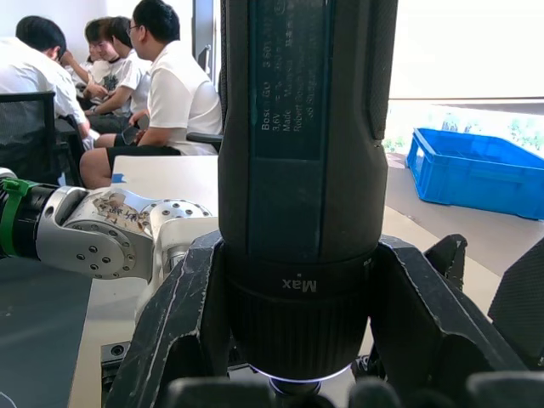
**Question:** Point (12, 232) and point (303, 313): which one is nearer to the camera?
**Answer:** point (303, 313)

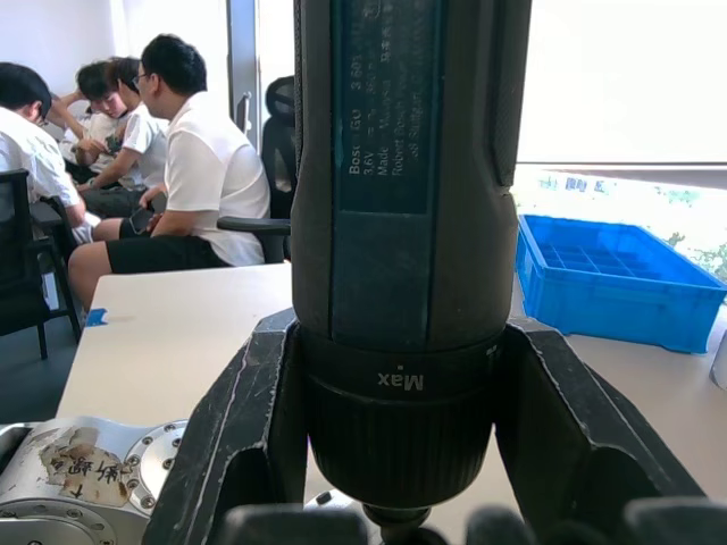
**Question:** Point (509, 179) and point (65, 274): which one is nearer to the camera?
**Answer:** point (509, 179)

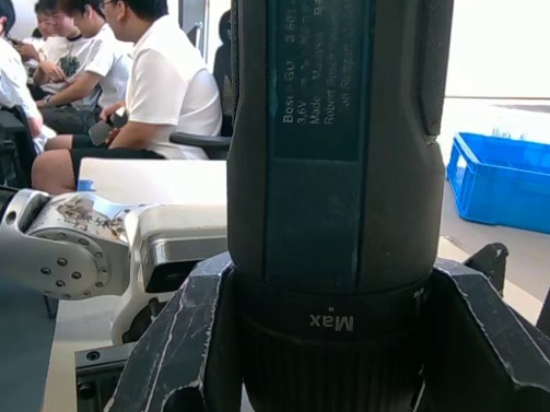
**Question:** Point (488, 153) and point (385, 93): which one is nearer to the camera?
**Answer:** point (385, 93)

